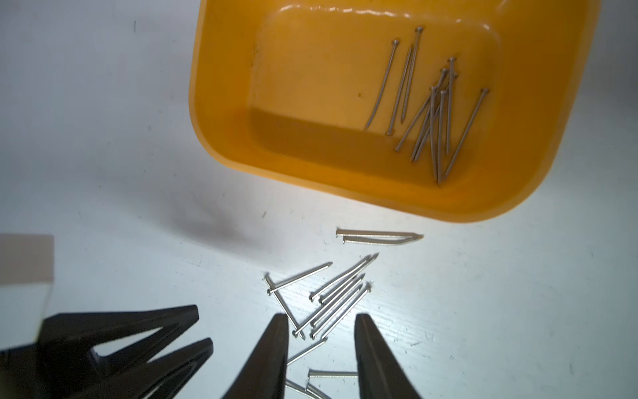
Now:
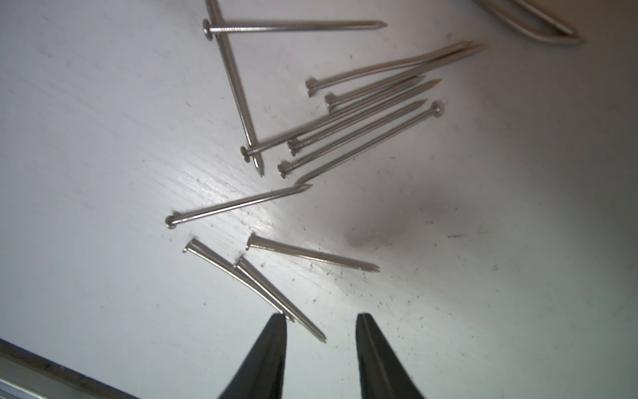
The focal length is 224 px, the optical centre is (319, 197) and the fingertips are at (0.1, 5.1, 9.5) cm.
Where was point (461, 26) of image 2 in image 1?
[363, 251]
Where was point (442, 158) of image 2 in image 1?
[384, 306]
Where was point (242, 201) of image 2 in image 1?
[300, 354]
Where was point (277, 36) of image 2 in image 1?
[294, 282]
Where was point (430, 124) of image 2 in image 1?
[370, 293]
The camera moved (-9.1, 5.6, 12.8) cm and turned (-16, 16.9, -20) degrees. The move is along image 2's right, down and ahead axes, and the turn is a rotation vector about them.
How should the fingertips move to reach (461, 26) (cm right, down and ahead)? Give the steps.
In image 1: (363, 251)
Lens distortion: small
With the camera's turn undone = (363, 251) rotated by (16, -16.9, 20) degrees = (287, 188)
Disparity in x = 287 - 461 = -174 px
Pixels from centre = 287 - 319 = -32 px
Depth = (focal length · move right - pixels from centre · move ahead) / disparity = (224 · (-9.1) - (-32) · 12.8) / (-174) = (-2038.4 - (-409.6)) / (-174) = -1628.8 / (-174) = 9.4 cm
Right of the camera ≈ 6.0 cm
Down from the camera ≈ -6.7 cm
From the fingertips = (right, down, depth) - fingertips = (6.0, -6.7, 9.4) - (0.1, 5.1, 9.5) = (5.9, -11.8, -0.1) cm
If I closed now, would that point be between the fingertips? no
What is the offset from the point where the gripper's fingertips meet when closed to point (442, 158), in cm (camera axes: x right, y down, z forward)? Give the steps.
In image 1: (384, 306)
Lens distortion: small
With the camera's turn undone = (384, 306) rotated by (16, -16.9, 20) degrees = (288, 239)
Disparity in x = 288 - 442 = -154 px
Pixels from centre = 288 - 319 = -31 px
Depth = (focal length · move right - pixels from centre · move ahead) / disparity = (224 · (-9.1) - (-31) · 12.8) / (-154) = (-2038.4 - (-396.8)) / (-154) = -1641.6 / (-154) = 10.7 cm
Right of the camera = (x - centre x) · depth / focal length = (442 - 319) · 10.7 / 224 = 5.9 cm
Down from the camera = (y - centre y) · depth / focal length = (158 - 197) · 10.7 / 224 = -1.9 cm
From the fingertips = (right, down, depth) - fingertips = (5.9, -1.9, 10.7) - (0.1, 5.1, 9.5) = (5.8, -7.0, 1.2) cm
If I closed now, would that point be between the fingertips? no
